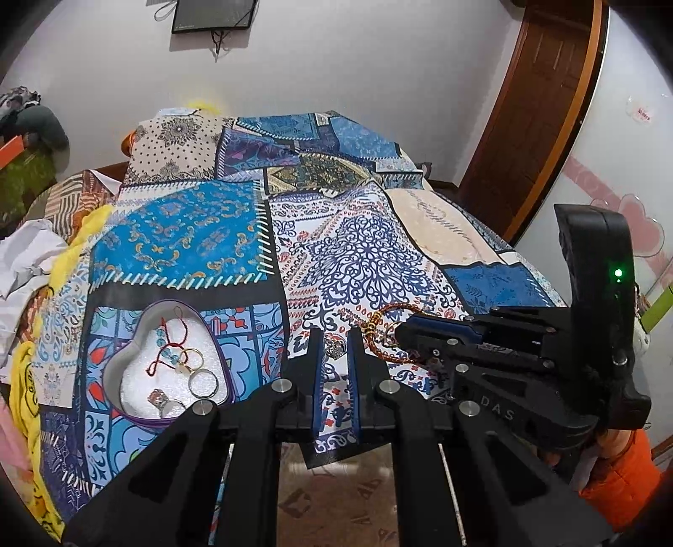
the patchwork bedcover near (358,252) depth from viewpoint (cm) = 23.8
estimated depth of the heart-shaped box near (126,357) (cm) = 13.5
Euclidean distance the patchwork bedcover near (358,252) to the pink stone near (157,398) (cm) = 20.5
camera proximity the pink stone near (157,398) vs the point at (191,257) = pink stone near (157,398)
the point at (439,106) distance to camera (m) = 1.525
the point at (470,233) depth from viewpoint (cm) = 36.3
